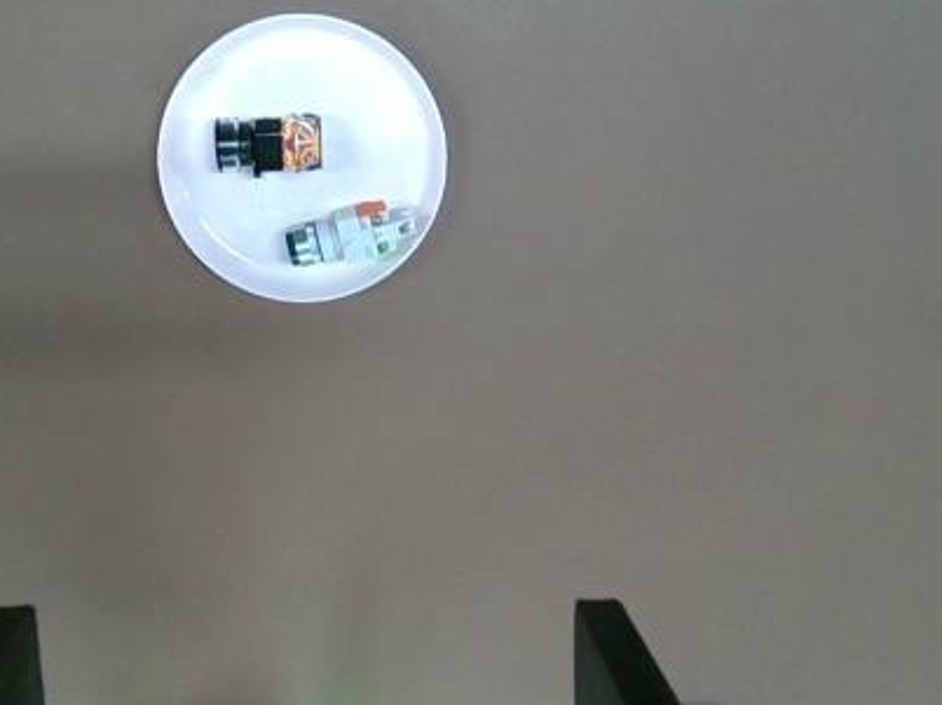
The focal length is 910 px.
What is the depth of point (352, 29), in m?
0.56
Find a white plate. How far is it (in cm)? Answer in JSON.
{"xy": [284, 64], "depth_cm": 57.3}
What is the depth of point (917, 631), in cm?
73.5
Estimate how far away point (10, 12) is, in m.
0.56
